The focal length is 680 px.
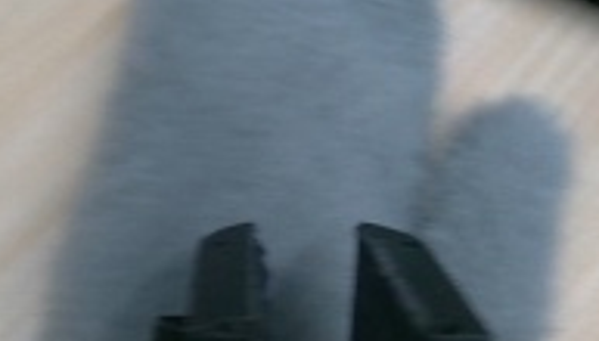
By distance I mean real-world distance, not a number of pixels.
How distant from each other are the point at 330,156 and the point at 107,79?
64 mm

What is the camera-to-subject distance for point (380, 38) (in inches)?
7.07

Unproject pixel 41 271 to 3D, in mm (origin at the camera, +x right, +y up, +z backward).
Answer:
(-60, -23, -152)

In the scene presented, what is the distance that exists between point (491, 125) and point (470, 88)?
0.040 feet

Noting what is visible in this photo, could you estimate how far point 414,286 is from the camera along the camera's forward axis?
0.09 meters

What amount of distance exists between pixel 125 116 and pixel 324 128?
0.05m

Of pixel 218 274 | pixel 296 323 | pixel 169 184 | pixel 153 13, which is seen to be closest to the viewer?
pixel 218 274

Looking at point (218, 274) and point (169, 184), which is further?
point (169, 184)

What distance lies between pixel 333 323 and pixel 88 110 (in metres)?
0.09

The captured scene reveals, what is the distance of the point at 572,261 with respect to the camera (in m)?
0.16

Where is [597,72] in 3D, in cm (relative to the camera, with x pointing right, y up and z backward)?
(7.8, 2.5, -18.6)

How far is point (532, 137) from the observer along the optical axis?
175mm

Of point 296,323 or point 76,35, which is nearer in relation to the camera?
point 296,323

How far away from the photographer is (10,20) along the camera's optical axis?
7.34 inches

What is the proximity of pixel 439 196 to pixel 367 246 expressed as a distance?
0.07 m

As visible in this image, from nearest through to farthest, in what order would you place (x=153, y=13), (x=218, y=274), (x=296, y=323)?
(x=218, y=274) → (x=296, y=323) → (x=153, y=13)

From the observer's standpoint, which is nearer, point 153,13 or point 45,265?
point 45,265

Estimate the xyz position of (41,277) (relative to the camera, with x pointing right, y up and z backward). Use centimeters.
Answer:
(-6.0, -2.5, -15.1)

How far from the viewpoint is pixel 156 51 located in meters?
0.17

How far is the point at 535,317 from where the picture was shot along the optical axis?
15.2cm

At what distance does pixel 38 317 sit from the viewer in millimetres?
146

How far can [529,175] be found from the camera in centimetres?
17.0
